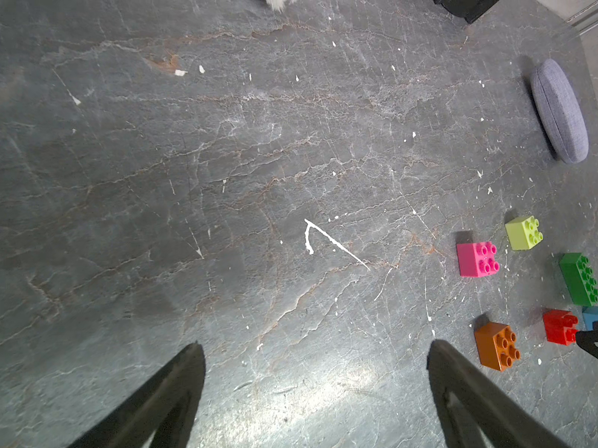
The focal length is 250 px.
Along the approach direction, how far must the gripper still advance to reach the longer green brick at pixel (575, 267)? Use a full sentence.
Measured along the approach axis, the fingertips are short of the longer green brick at pixel (575, 267) by 22.4 centimeters.
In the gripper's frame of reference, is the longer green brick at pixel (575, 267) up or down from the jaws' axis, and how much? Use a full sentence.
For the arm to point straight at the longer green brick at pixel (575, 267), its up/down shift in the tool frame is 13.3 centimeters down.
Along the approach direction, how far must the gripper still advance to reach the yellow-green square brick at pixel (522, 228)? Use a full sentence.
Measured along the approach axis, the fingertips are short of the yellow-green square brick at pixel (522, 228) by 20.2 centimeters.
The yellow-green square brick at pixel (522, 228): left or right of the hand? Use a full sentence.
The side of the gripper that the yellow-green square brick at pixel (522, 228) is on is the right.
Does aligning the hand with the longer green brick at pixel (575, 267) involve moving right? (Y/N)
Y.
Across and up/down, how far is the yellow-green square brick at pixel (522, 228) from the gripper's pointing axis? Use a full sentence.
To center the yellow-green square brick at pixel (522, 228) on the tool axis, the gripper moves 24.6 centimeters right and 6.1 centimeters down.
